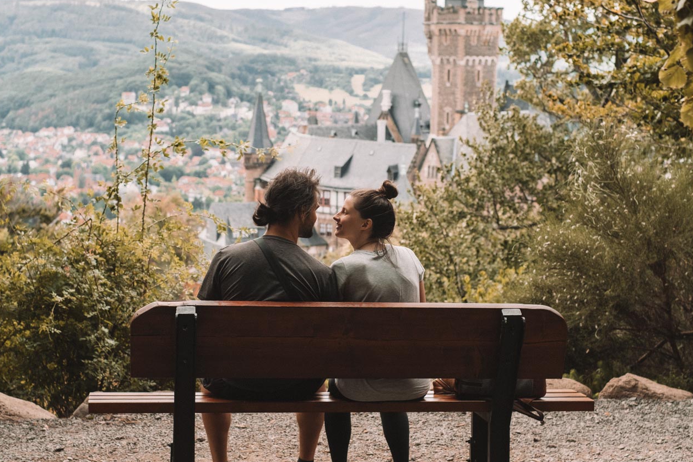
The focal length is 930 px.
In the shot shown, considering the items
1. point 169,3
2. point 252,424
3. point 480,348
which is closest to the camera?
point 480,348

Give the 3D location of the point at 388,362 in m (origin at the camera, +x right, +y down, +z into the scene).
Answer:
(0.15, 0.49, 3.49)

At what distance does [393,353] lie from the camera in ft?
11.5

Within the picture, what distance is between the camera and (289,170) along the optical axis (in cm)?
399

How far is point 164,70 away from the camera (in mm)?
6901

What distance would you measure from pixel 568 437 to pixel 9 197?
186 inches

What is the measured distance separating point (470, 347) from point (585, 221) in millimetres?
5566

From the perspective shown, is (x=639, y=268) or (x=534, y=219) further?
(x=534, y=219)

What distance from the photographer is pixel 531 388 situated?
12.3 feet

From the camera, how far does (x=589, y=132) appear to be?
11899 millimetres

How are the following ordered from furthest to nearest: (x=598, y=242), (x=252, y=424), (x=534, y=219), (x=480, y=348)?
(x=534, y=219) > (x=598, y=242) > (x=252, y=424) > (x=480, y=348)

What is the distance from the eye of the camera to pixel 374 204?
3833mm

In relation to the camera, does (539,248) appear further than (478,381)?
Yes

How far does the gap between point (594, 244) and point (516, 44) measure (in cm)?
1506

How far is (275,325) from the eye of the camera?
11.2ft

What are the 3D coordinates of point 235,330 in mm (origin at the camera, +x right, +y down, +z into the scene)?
(-407, 365, 3404)

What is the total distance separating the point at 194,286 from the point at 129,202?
100cm

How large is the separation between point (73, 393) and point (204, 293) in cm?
294

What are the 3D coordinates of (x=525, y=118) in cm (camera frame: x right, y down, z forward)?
(404, -256, 2111)

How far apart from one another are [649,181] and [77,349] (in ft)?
17.6

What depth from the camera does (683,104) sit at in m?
2.38

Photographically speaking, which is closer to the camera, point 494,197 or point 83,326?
point 83,326

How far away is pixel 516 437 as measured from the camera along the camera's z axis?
18.0 ft
